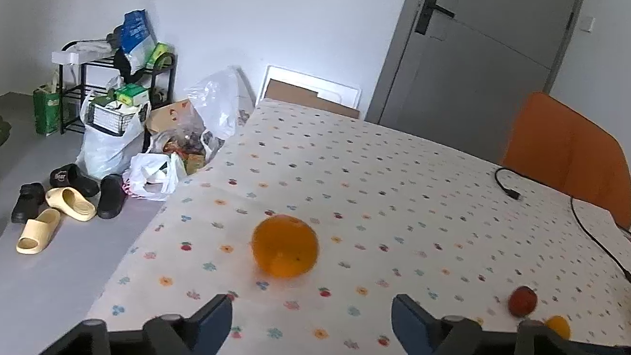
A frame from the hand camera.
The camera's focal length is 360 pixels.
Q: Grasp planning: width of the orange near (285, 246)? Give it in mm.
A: 40 millimetres
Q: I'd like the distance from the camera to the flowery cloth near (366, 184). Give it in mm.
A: 350 millimetres
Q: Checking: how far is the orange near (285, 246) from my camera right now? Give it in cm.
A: 20.1 centimetres
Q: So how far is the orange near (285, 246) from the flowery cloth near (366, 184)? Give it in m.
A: 0.171 metres
